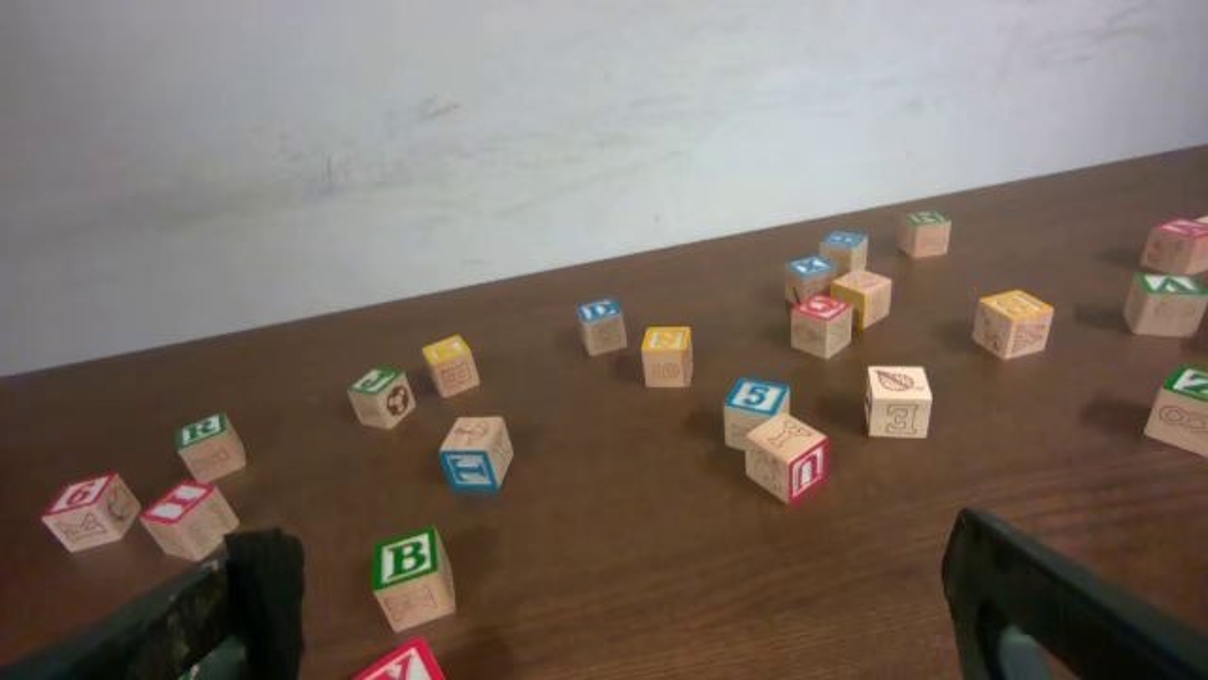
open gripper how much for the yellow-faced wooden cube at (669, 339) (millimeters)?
33 mm
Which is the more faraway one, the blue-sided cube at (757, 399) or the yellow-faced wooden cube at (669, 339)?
The yellow-faced wooden cube
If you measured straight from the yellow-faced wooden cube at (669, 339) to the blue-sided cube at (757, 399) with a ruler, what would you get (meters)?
0.089 m
